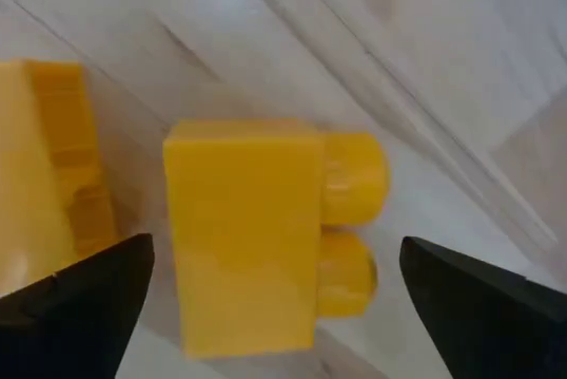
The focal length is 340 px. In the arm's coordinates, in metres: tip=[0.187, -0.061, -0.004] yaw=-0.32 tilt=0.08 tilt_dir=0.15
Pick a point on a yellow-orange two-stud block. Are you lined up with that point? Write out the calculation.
Yellow-orange two-stud block: pixel (271, 178)
Spot straight below the gripper: (279, 248)
Offset right in the image ~ -0.006 m
Offset up in the image ~ 0.028 m
Image right, in the arm's axes = (cos(yaw), sin(yaw)) = (cos(-0.32), sin(-0.32)) = (0.949, -0.315)
Image up, in the arm's axes = (-sin(yaw), cos(yaw)) = (0.315, 0.949)
Move = offset right * image right + offset up * image up = -0.006 * (0.949, -0.315) + 0.028 * (0.315, 0.949) = (0.003, 0.028) m
Target = tip + move = (0.187, -0.061) + (0.003, 0.028) = (0.190, -0.033) m
Length of the move = sqrt(0.003**2 + 0.028**2) = 0.028 m
Lined up (within 0.02 m)? 0.028 >= 0.02, so no
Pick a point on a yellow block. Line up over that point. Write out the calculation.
Yellow block: pixel (6, 171)
Spot straight below the gripper: (279, 248)
Offset right in the image ~ -0.065 m
Offset up in the image ~ 0.032 m
Image right, in the arm's axes = (cos(yaw), sin(yaw)) = (cos(-0.32), sin(-0.32)) = (0.949, -0.315)
Image up, in the arm's axes = (-sin(yaw), cos(yaw)) = (0.315, 0.949)
Move = offset right * image right + offset up * image up = -0.065 * (0.949, -0.315) + 0.032 * (0.315, 0.949) = (-0.052, 0.051) m
Target = tip + move = (0.187, -0.061) + (-0.052, 0.051) = (0.135, -0.010) m
Length of the move = sqrt((-0.052)**2 + 0.051**2) = 0.073 m
Lined up already (within 0.02 m)? 0.073 >= 0.02, so no
